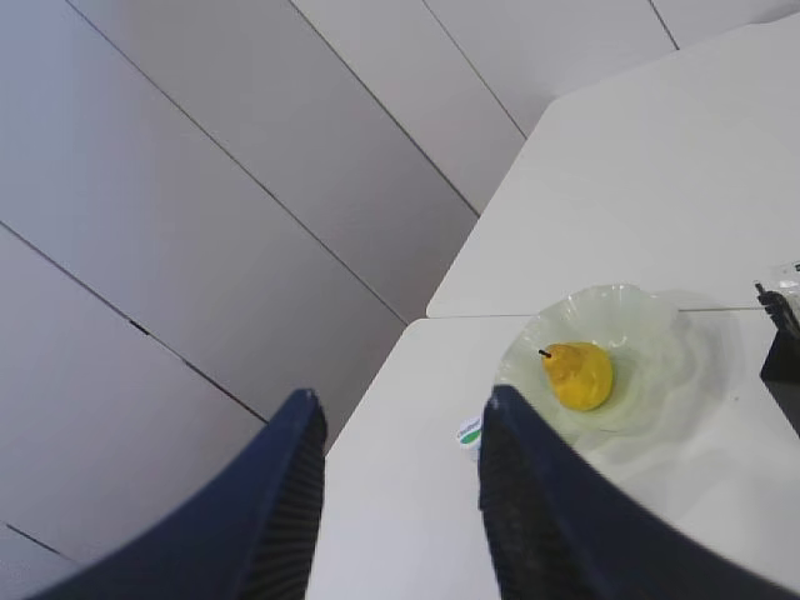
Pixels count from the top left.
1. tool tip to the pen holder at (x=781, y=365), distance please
approx. 44.6 centimetres
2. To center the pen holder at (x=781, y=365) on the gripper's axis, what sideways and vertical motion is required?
right by 29.2 centimetres / down by 17.9 centimetres
